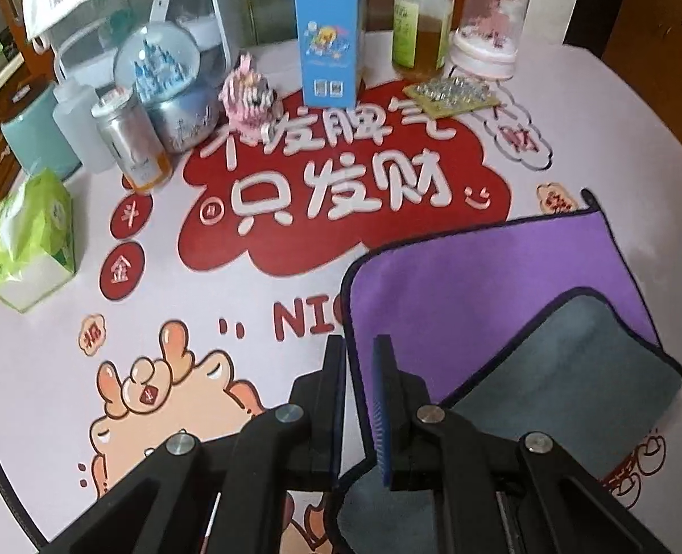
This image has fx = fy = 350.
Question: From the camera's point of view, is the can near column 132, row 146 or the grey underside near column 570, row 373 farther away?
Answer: The can.

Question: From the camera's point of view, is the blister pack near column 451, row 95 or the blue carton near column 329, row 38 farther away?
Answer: The blister pack.

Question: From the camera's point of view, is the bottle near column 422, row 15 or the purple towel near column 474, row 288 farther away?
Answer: The bottle.

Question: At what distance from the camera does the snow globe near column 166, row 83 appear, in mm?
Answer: About 298mm.

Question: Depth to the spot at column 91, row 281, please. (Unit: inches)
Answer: About 11.3in.

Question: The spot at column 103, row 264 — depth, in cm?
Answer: About 29.5cm.

